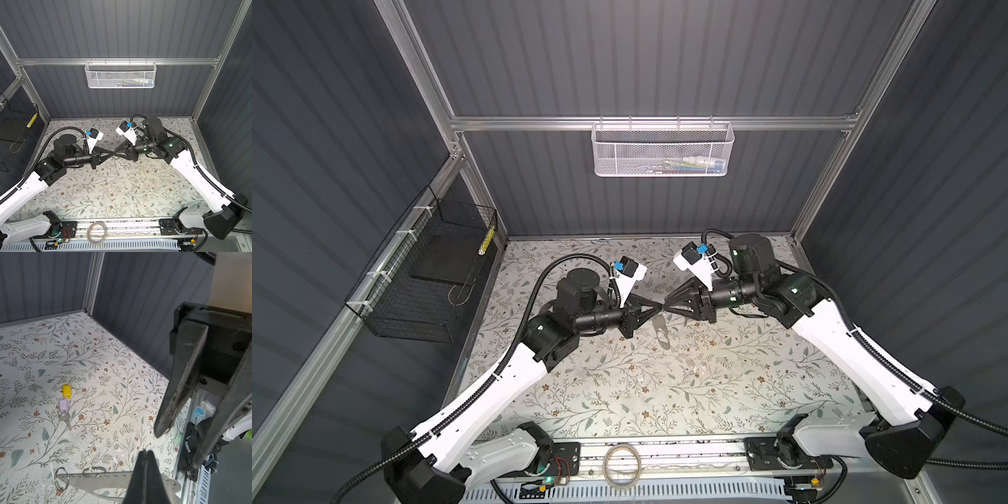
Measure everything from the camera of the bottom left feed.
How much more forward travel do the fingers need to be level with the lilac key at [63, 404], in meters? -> 0.267 metres
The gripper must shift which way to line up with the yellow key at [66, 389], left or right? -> left
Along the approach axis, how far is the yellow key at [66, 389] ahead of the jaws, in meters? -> 0.308 metres
